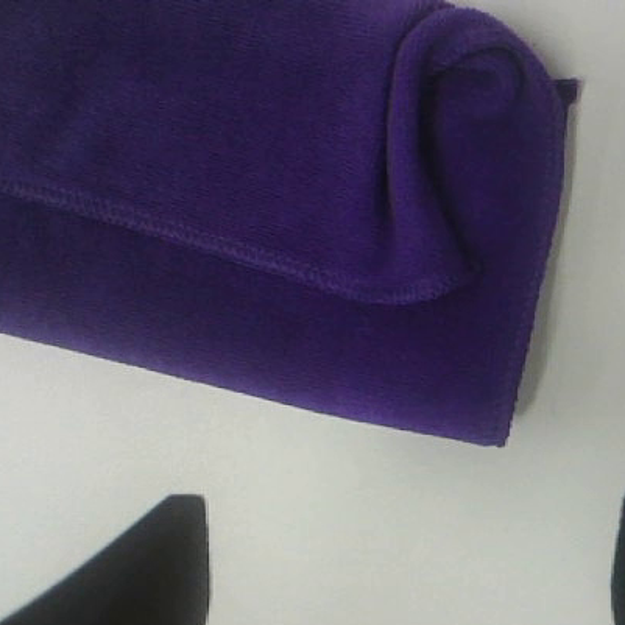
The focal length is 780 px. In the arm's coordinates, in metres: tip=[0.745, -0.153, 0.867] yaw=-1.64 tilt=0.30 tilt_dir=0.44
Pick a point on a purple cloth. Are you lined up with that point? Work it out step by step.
Purple cloth: at (289, 201)
Spot straight below the gripper: (455, 414)
Gap right in the image ~ -0.047 m
Gap up in the image ~ 0.061 m
Image right, in the arm's axes = (cos(yaw), sin(yaw)) = (cos(-1.64), sin(-1.64)) = (-0.069, -0.998)
Image up, in the arm's axes = (-sin(yaw), cos(yaw)) = (0.998, -0.069)
Move = gap right * image right + gap up * image up = -0.047 * (-0.069, -0.998) + 0.061 * (0.998, -0.069) = (0.064, 0.043) m
Target = tip + move = (0.745, -0.153) + (0.064, 0.043) = (0.809, -0.110) m
Length of the move = sqrt(0.064**2 + 0.043**2) = 0.077 m
Lined up (within 0.02 m)? 0.077 >= 0.02, so no
